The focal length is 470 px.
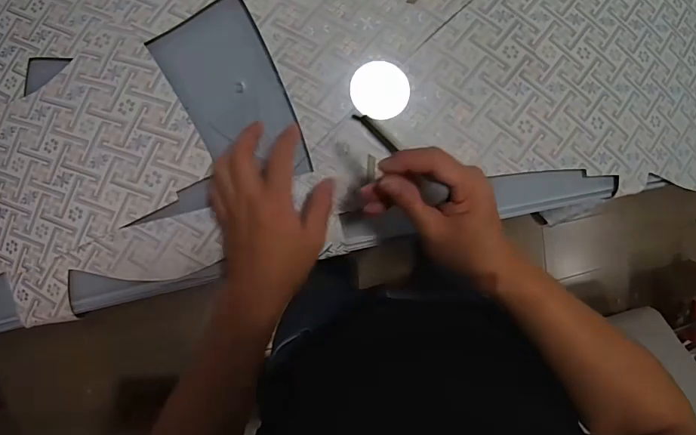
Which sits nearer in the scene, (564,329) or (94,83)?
(564,329)

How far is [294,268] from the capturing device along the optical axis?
41.2cm

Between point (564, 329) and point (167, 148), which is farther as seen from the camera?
point (167, 148)

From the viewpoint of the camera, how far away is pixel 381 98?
1.722 metres

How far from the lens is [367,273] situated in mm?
1319

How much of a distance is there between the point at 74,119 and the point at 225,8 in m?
0.206

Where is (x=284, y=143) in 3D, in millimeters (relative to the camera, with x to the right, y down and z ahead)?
(-56, -66, 410)

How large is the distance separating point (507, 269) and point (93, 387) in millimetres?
1558

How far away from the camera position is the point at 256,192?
1.322 ft

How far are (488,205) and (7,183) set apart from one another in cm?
52.0

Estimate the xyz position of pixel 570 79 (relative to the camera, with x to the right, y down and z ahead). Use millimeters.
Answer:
(262, -169, 489)

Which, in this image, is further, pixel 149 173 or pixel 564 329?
pixel 149 173

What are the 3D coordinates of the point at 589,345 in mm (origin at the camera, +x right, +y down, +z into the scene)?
(205, 101, 342)

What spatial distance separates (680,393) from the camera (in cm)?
30.9

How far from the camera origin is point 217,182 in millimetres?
418

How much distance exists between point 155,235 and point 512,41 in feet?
1.473

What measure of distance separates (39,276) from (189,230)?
0.203 m

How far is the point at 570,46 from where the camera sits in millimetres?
486

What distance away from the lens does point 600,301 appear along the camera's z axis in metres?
1.418

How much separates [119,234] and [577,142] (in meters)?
0.533

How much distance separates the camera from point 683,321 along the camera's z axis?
4.110 ft
